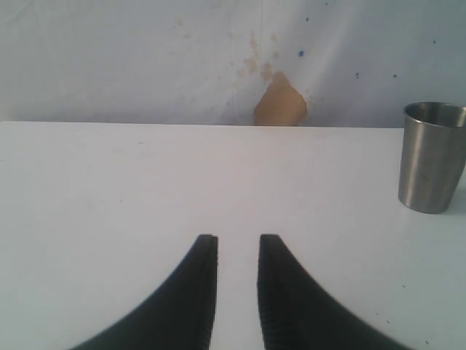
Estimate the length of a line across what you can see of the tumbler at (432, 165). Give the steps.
Real size ~ 14.0 cm
Endpoints: (430, 213), (436, 102)
Apparent size = sqrt((436 - 430)**2 + (213 - 102)**2) = 111 px
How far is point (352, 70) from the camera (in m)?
0.69
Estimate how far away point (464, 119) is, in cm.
43.3
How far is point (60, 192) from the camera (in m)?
0.51
